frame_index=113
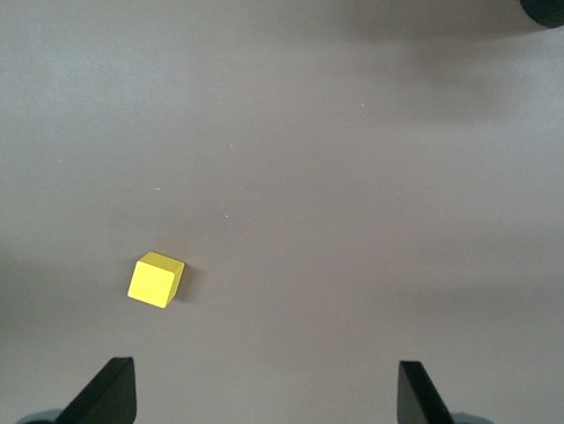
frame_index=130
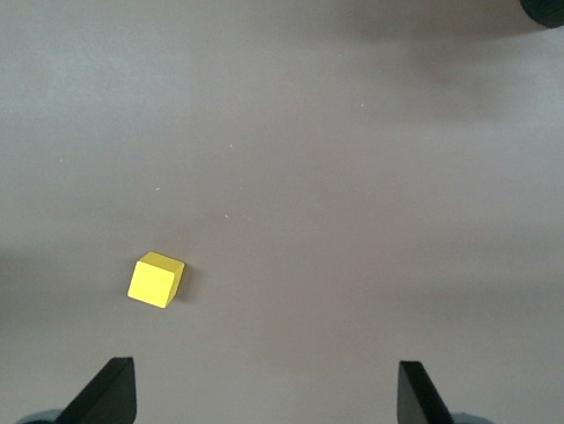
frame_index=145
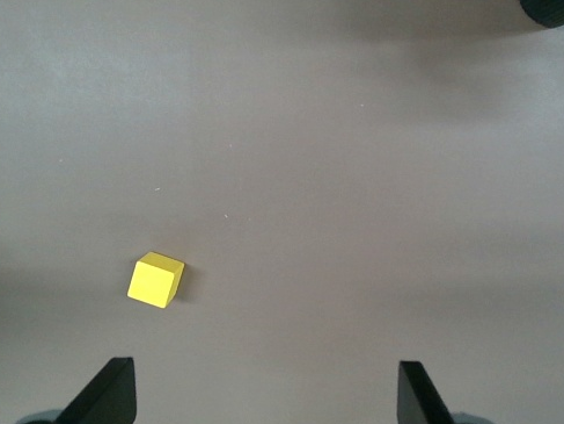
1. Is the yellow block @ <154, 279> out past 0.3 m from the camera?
Yes.
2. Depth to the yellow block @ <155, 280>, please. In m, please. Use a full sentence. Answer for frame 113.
The picture puts the yellow block @ <155, 280> at a depth of 0.562 m.
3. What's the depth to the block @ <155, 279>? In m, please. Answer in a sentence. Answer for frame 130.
The camera's distance to the block @ <155, 279> comes out to 0.561 m.
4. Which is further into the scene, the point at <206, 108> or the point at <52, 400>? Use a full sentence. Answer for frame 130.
In terms of distance to the camera, between the point at <206, 108> and the point at <52, 400> the larger belongs to the point at <52, 400>.
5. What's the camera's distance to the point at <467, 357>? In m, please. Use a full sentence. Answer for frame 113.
The camera sees the point at <467, 357> at a depth of 0.611 m.
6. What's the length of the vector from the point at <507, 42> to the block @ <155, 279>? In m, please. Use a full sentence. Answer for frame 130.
The actual distance between the point at <507, 42> and the block @ <155, 279> is close to 0.523 m.
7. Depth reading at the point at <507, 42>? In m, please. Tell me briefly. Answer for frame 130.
The scene depth at the point at <507, 42> is 0.535 m.
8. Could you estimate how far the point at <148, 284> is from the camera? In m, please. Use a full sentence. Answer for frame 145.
From the lens, the point at <148, 284> is about 0.563 m away.
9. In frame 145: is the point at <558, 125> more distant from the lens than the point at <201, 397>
No.
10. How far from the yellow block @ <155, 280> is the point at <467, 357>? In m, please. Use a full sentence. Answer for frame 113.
The actual distance between the point at <467, 357> and the yellow block @ <155, 280> is close to 0.432 m.
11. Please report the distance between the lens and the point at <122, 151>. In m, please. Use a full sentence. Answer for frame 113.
The distance between the lens and the point at <122, 151> is 0.586 m.
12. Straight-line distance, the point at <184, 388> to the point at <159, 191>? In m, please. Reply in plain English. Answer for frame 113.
Straight-line distance, the point at <184, 388> to the point at <159, 191>: 0.283 m.
